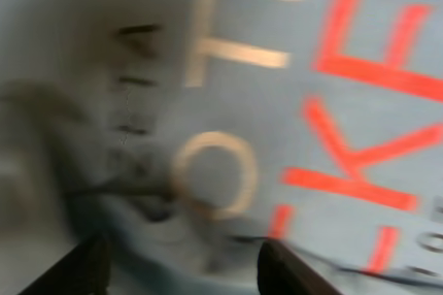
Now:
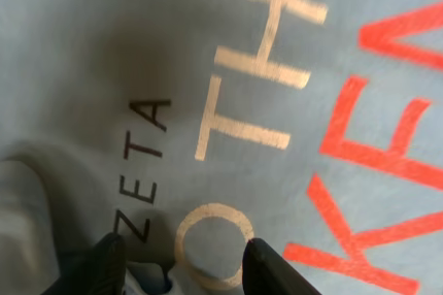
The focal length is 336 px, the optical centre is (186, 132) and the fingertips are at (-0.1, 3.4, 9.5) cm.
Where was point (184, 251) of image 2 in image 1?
[184, 182]
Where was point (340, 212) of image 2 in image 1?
[337, 132]
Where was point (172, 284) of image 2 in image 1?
[175, 213]
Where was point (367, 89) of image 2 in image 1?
out of view
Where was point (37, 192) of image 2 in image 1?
[31, 131]
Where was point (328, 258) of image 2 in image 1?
[326, 179]
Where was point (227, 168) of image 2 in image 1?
[222, 94]
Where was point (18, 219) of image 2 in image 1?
[14, 158]
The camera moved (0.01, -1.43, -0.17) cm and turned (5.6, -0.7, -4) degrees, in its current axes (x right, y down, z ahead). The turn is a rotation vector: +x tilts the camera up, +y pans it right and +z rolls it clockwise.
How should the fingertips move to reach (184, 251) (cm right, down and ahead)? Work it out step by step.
Same point in image 1: (184, 182)
Lens distortion: small
Without the rotation = (184, 182) rotated by (-5.6, 0.7, 4) degrees = (183, 216)
Parallax in y = 216 - 251 = -35 px
Pixels from centre = 216 - 132 = 84 px
Depth = (focal length * move down - pixels from centre * move ahead) / parallax = (336 * (-1.43) - 84 * (-0.17)) / (-35) = (-480.48 - (-14.28)) / (-35) = -466.2 / (-35) = 13.3 cm
Right of the camera = (x - centre x) * depth / focal length = (184 - 186) * 13.3 / 336 = -0.1 cm
Down from the camera = (y - centre y) * depth / focal length = (251 - 132) * 13.3 / 336 = 4.7 cm
From the fingertips = (right, down, depth) - fingertips = (-0.1, 4.7, 13.3) - (-0.1, 3.4, 9.5) = (0.0, 1.3, 3.8) cm
Between the fingers? no
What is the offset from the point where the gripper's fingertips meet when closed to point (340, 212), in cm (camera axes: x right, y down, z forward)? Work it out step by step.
Same point in image 1: (337, 132)
Lens distortion: small
Without the rotation = (337, 132) rotated by (-5.6, 0.7, 4) degrees = (341, 176)
Parallax in y = 176 - 212 = -36 px
Pixels from centre = 176 - 132 = 44 px
Depth = (focal length * move down - pixels from centre * move ahead) / parallax = (336 * (-1.43) - 44 * (-0.17)) / (-36) = (-480.48 - (-7.48)) / (-36) = -473 / (-36) = 13.1 cm
Right of the camera = (x - centre x) * depth / focal length = (340 - 186) * 13.1 / 336 = 6.0 cm
Down from the camera = (y - centre y) * depth / focal length = (212 - 132) * 13.1 / 336 = 3.1 cm
From the fingertips = (right, down, depth) - fingertips = (6.0, 3.1, 13.1) - (-0.1, 3.4, 9.5) = (6.1, -0.3, 3.6) cm
Between the fingers? no
